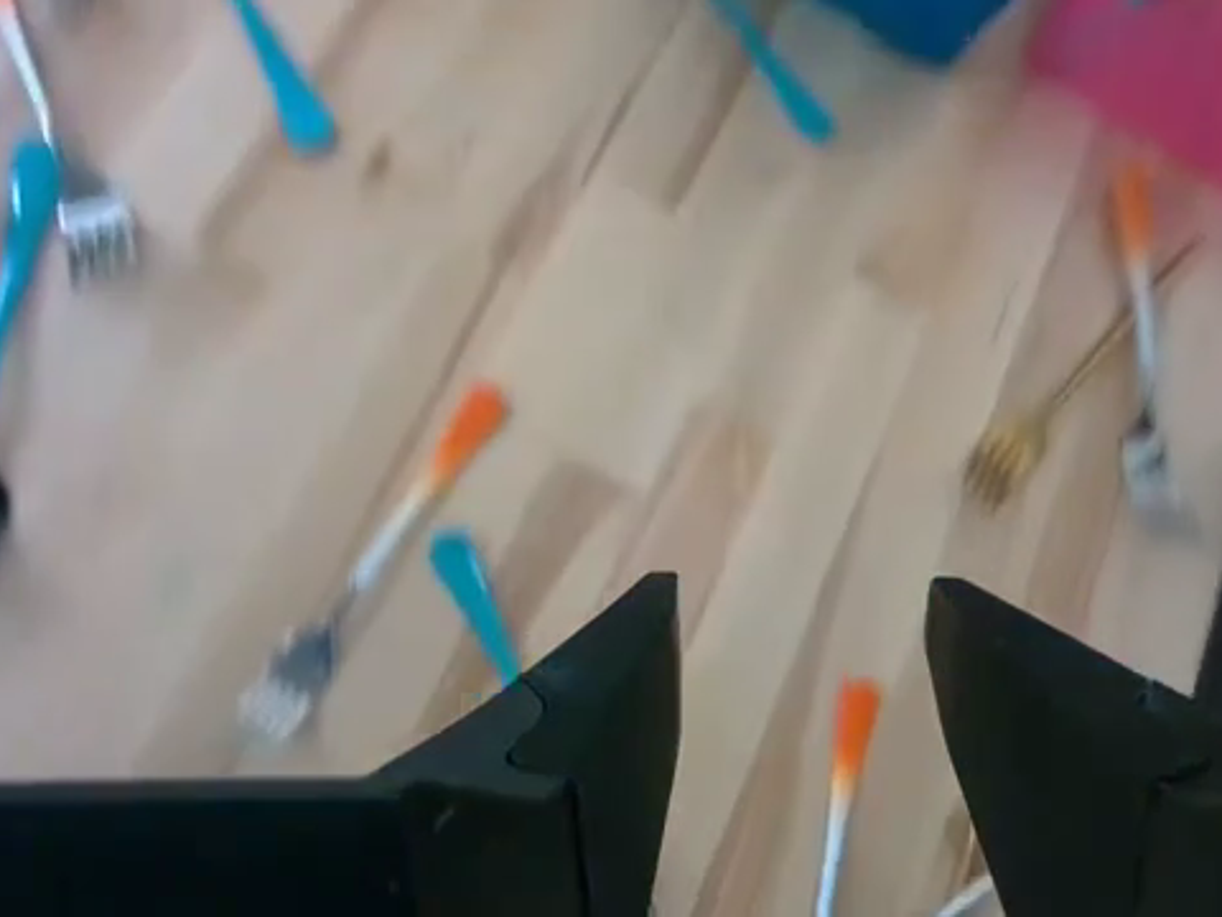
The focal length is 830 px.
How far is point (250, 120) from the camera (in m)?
0.358
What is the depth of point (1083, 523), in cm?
39.7
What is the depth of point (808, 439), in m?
0.379
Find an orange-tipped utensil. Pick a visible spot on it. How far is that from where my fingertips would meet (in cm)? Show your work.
Where the fingertips would meet: pixel (809, 610), depth: about 11.0 cm
Orange-tipped utensil: pixel (281, 699), depth: about 31.7 cm
Ahead = object depth - fingertip depth = 31.7 - 11.0 = 20.7 cm
Right of the fingertips: about -18.5 cm
Down from the fingertips: about 7.1 cm
Straight-line distance = sqrt(ahead^2 + right^2 + down^2) = sqrt(20.7^2 + (-18.5)^2 + 7.1^2) = 28.7 cm
